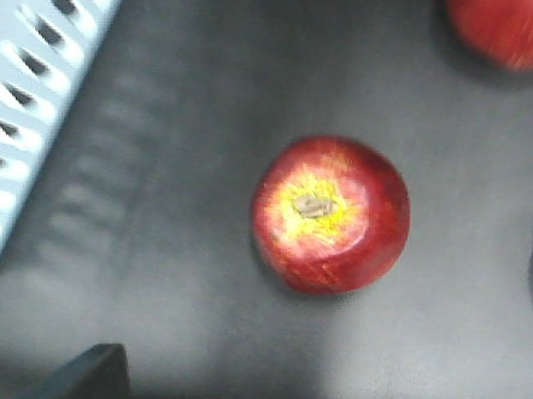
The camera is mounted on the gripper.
(1) Before I do anything, I need to know how wide the red apple @ 331,205 is.
A) 14.5 cm
B) 7.3 cm
Solution: B) 7.3 cm
(2) i need the depth for the red apple @ 331,205
A) 41.3 cm
B) 24.7 cm
C) 69.1 cm
Solution: B) 24.7 cm
